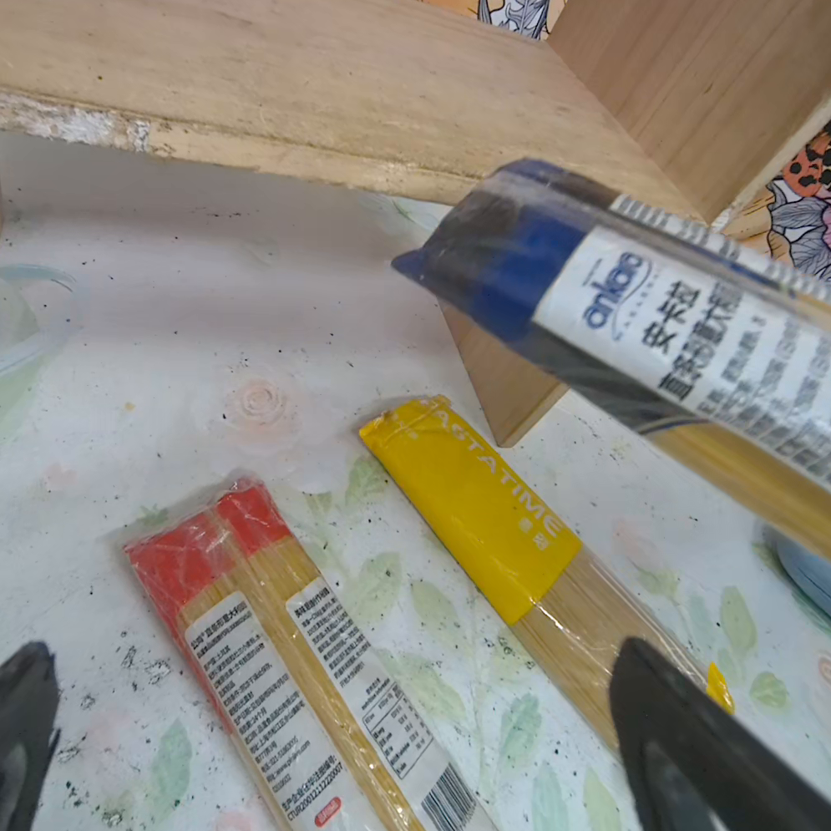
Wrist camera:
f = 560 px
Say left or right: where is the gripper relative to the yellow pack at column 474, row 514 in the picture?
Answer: left
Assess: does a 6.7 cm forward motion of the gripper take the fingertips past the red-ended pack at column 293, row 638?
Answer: no
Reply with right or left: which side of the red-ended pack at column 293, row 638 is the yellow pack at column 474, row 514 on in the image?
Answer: right
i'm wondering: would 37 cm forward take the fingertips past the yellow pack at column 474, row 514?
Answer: yes
